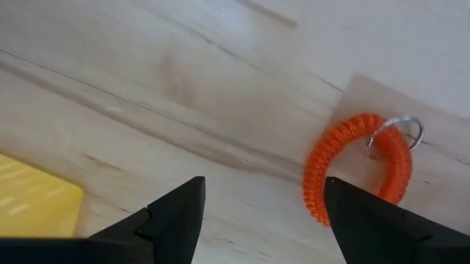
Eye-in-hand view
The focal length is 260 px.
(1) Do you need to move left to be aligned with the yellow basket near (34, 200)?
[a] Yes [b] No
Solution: [a] Yes
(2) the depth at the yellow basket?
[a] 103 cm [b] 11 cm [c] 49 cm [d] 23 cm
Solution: [b] 11 cm
